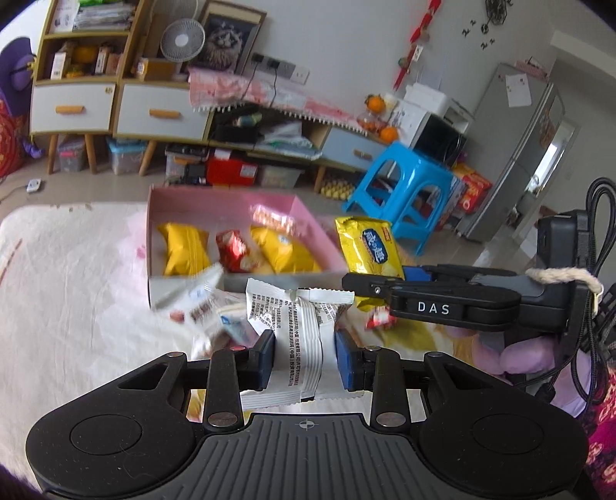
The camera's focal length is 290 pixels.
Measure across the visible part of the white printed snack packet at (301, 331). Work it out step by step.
True size ≈ 6.0 cm
Edges: (298, 402), (303, 290)
Apparent size = √((303 - 298)² + (402 - 290)²) = 112 px
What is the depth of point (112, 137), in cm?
88.6
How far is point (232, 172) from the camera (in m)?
1.163
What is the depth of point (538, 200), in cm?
280.1
